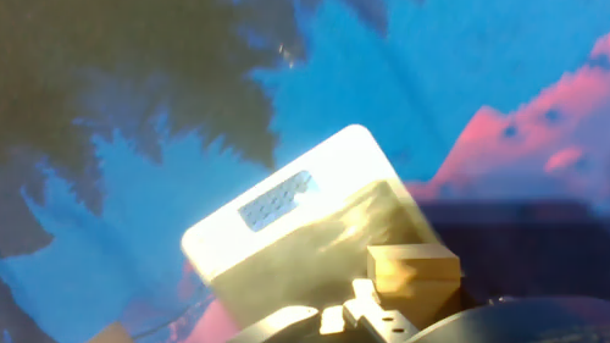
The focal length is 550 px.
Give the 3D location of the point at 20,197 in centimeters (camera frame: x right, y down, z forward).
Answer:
(-14.6, 1.3, 28.8)

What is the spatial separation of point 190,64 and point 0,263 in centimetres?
14.3

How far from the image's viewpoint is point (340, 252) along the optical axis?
0.268 m

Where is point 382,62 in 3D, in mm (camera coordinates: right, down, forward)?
(38, -54, 270)

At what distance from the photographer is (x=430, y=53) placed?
0.879 feet

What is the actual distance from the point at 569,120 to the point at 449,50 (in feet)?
0.219

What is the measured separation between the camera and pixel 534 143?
26.6 cm

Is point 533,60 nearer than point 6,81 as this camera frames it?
Yes

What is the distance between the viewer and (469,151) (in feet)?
0.883

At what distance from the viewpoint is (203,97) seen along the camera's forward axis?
27.8cm

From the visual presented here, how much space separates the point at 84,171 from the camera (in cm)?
28.5

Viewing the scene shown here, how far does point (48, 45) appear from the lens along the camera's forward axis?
0.282 meters

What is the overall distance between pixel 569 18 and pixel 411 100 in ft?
0.276

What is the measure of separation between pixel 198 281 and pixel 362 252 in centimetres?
8.6

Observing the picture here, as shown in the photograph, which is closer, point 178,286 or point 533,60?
point 533,60

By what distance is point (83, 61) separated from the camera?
282mm

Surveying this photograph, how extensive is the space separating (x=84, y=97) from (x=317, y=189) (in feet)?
0.417

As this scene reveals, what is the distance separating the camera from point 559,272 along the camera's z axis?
26.9cm

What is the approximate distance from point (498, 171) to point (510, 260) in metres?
0.045

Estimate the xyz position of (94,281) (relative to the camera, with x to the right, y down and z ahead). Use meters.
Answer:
(-0.108, 0.056, 0.288)

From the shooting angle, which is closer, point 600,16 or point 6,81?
point 600,16
